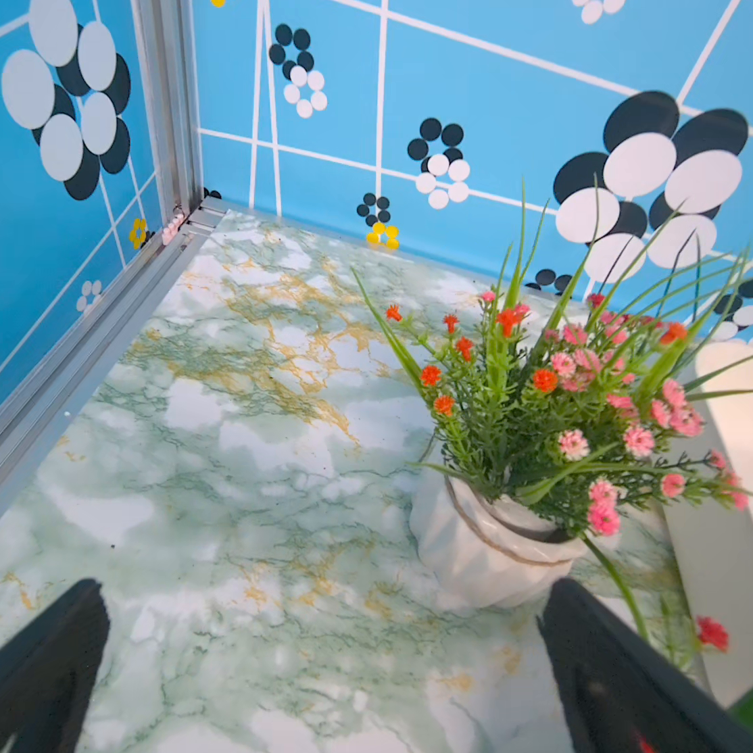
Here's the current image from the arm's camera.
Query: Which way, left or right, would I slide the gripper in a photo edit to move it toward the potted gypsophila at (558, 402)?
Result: right
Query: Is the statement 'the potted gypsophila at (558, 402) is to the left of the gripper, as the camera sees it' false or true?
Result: false
